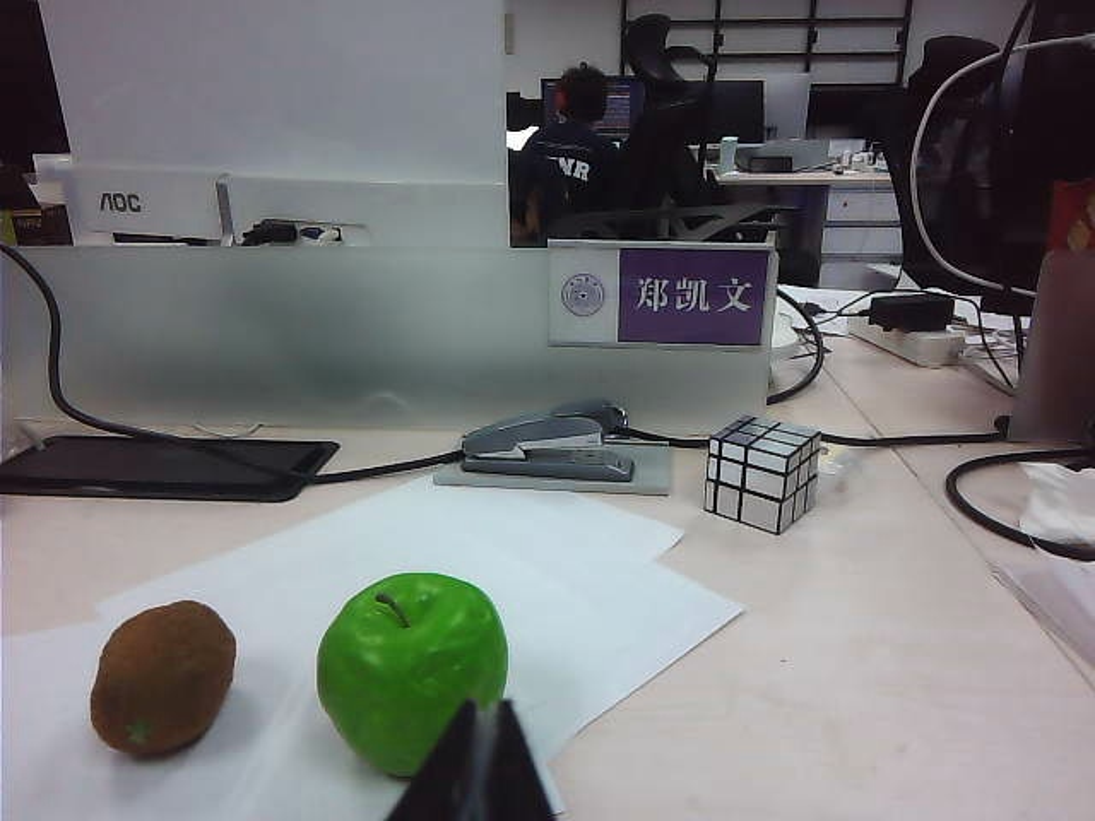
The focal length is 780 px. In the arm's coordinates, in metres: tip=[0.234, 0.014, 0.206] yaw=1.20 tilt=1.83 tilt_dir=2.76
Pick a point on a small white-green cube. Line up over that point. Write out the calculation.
Small white-green cube: pixel (762, 474)
Where the gripper would land: below the image
Error right in the image ≈ 0.135 m
Error up in the image ≈ 0.406 m
Image right, in the arm's axes = (cos(yaw), sin(yaw)) = (cos(1.20), sin(1.20)) = (0.362, 0.932)
Image up, in the arm's axes = (-sin(yaw), cos(yaw)) = (-0.932, 0.362)
Move = error right × image right + error up × image up = 0.135 × (0.362, 0.932) + 0.406 × (-0.932, 0.362) = (-0.330, 0.273) m
Target = tip + move = (0.234, 0.014) + (-0.330, 0.273) = (-0.096, 0.287) m
Length of the move = √((-0.330)² + 0.273²) = 0.428 m
Already lined up (within 0.02 m)? 0.428 ≥ 0.02, so no
